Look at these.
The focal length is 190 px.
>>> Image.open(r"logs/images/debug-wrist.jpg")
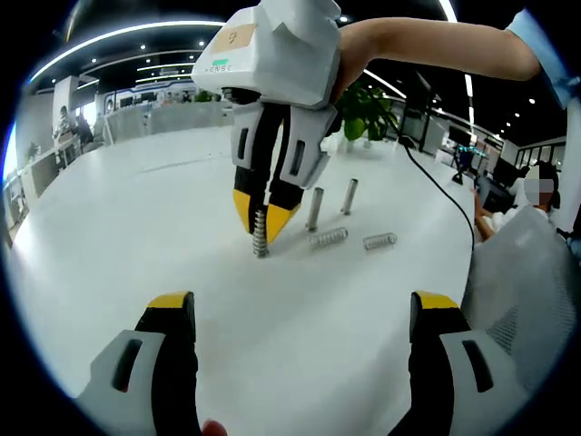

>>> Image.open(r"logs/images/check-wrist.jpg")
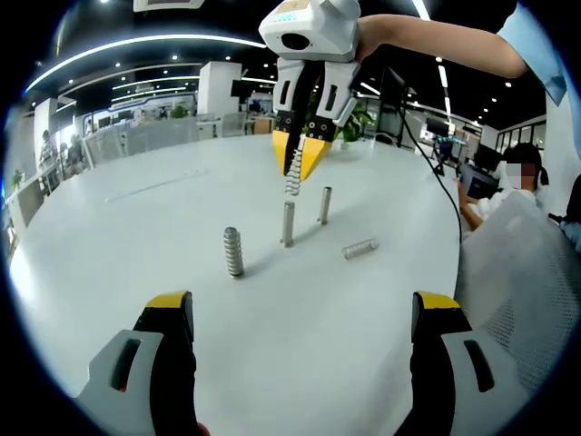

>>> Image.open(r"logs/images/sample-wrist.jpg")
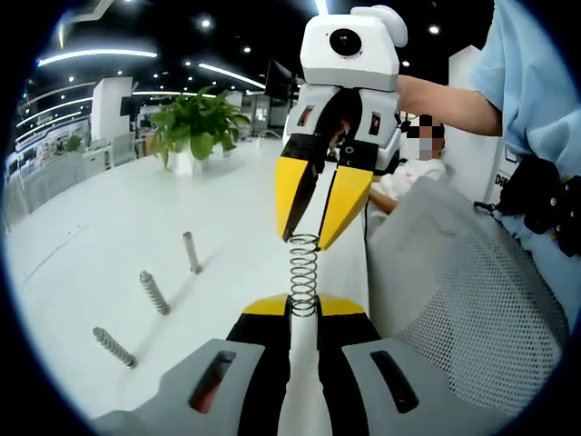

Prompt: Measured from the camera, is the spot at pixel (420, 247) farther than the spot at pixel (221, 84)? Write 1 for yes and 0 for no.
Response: 0

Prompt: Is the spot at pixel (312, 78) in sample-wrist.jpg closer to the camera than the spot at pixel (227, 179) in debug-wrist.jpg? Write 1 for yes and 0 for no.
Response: 1

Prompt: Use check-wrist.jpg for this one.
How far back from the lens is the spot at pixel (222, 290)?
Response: about 17.0cm

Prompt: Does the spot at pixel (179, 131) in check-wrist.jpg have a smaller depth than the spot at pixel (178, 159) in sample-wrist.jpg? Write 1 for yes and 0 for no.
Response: 0

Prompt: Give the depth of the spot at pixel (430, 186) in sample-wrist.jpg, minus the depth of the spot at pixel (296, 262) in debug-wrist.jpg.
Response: 3.2cm

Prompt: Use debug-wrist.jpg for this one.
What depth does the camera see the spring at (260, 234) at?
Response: about 18.5cm

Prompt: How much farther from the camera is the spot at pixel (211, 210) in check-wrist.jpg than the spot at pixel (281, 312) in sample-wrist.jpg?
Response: 21.8cm

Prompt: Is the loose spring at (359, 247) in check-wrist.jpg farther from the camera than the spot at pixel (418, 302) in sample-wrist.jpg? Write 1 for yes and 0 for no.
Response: 1

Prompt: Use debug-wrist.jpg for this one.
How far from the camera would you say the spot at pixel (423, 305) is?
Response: about 7.5cm

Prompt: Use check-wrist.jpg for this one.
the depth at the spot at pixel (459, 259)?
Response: about 23.3cm

